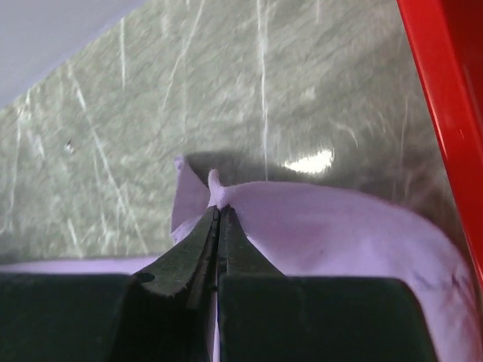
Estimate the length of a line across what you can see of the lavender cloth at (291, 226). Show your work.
Physical size: about 23.5 cm
Edge pixels: (177, 168), (479, 322)
Size in pixels = sqrt((479 - 177)^2 + (322 - 168)^2) = 339 px
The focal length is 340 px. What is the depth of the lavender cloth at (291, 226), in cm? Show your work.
Distance from the camera = focal length * physical size / size in pixels = 340 * 23.5 / 339 = 23.6 cm
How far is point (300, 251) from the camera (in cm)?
23.0
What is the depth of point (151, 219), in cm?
33.1
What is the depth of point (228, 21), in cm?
26.3
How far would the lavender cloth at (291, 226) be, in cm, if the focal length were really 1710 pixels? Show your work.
Distance from the camera = focal length * physical size / size in pixels = 1710 * 23.5 / 339 = 118.5 cm
